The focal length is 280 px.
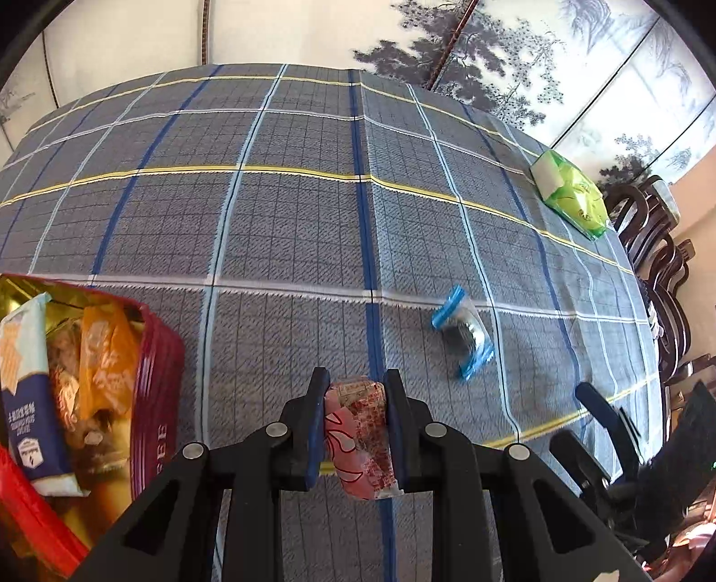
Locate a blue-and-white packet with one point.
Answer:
(24,383)

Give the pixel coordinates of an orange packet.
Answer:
(105,355)

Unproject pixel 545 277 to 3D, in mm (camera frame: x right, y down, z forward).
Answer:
(202, -17, 251)

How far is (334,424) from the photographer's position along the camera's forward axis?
97mm

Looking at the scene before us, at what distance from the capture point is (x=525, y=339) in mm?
207

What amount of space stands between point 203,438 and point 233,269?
106 mm

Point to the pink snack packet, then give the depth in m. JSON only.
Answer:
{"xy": [356, 433], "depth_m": 0.095}

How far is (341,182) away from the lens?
0.226 m

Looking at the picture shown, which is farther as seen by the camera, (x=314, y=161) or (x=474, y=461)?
(x=314, y=161)

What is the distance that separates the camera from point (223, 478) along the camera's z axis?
0.059 meters

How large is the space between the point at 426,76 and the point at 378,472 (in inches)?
26.56

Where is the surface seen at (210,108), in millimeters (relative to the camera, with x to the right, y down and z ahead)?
(-169, -213, 237)

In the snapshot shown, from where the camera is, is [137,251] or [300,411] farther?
[137,251]

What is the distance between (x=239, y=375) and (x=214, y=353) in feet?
0.065

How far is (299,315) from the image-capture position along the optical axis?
168mm

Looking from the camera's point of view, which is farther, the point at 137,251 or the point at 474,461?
the point at 137,251

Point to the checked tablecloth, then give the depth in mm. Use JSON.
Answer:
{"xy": [286, 224], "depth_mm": 192}

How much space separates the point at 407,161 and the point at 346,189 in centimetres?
8.8

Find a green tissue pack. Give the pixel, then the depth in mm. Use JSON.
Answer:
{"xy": [572, 197], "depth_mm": 289}

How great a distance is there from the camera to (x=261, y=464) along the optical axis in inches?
2.33

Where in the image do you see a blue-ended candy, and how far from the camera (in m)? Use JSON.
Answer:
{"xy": [478, 330], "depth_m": 0.171}

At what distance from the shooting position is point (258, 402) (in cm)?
14.0

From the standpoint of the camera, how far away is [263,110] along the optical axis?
0.252 metres
